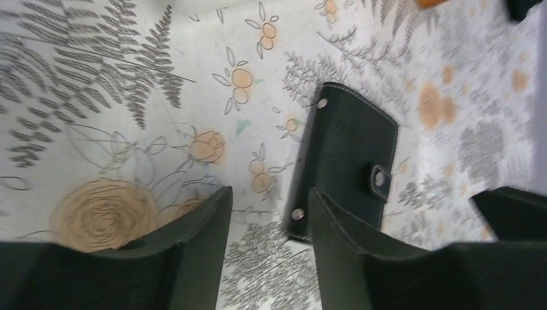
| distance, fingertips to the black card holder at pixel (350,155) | 6.8 centimeters |
